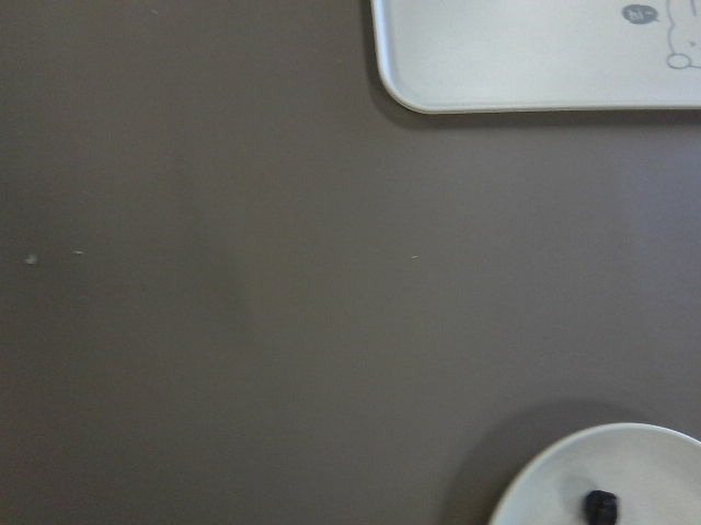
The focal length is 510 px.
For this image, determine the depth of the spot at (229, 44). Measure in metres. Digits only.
0.332
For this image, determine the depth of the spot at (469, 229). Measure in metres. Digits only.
0.333
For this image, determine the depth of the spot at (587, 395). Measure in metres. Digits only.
0.326
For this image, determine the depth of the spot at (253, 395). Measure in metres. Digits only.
0.302
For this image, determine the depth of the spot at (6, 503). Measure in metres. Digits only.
0.280
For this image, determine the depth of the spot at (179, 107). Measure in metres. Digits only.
0.322
